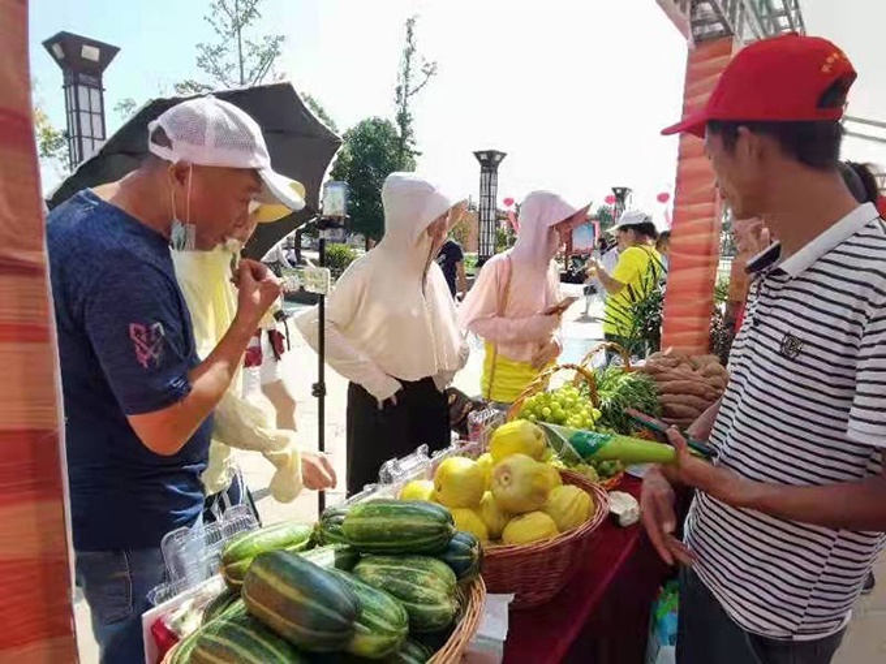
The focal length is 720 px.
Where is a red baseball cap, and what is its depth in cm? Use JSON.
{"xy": [774, 83], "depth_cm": 100.9}
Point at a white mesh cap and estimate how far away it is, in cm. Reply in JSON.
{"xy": [220, 143], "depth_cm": 118.9}
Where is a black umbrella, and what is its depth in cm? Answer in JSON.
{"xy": [280, 136], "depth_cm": 234.6}
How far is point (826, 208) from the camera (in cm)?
102.5
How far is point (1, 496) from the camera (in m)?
0.687
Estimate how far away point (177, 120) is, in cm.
118.3
